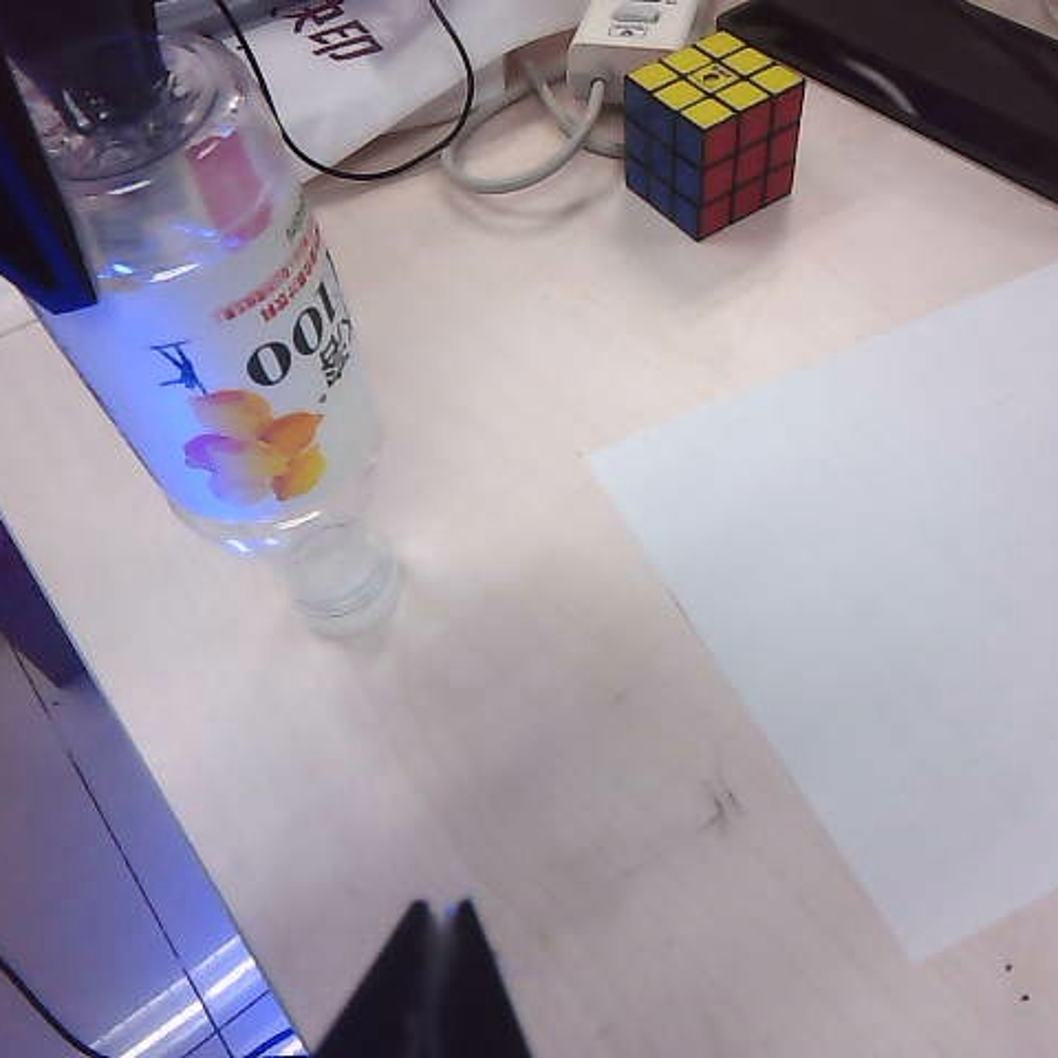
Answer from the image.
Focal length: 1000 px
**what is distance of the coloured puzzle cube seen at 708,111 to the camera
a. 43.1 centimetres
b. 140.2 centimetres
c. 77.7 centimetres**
a

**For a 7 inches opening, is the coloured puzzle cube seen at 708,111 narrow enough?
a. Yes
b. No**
a

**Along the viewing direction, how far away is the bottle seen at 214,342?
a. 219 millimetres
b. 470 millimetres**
a

